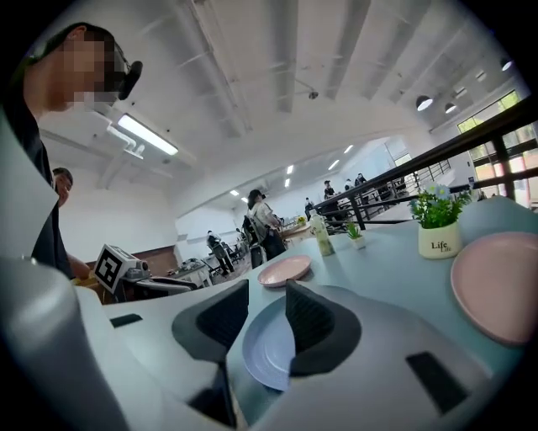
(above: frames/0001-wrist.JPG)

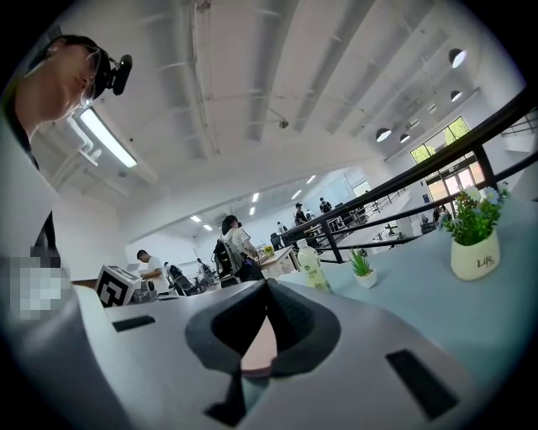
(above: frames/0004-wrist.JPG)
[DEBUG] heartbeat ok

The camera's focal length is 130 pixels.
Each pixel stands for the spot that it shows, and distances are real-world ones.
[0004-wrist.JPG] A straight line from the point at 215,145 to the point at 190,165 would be 0.8 m long.
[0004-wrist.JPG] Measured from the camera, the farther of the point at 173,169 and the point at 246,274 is the point at 173,169.
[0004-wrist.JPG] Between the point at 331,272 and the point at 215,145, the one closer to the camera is the point at 331,272.
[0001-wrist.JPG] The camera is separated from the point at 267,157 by 2.9 m.
